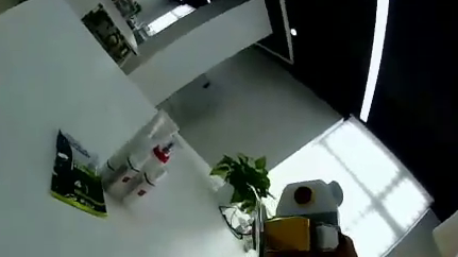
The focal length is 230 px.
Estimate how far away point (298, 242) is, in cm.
15.2
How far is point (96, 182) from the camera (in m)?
0.328
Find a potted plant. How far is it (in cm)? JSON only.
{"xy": [243, 173], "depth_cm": 128.2}
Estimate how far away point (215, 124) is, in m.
3.272
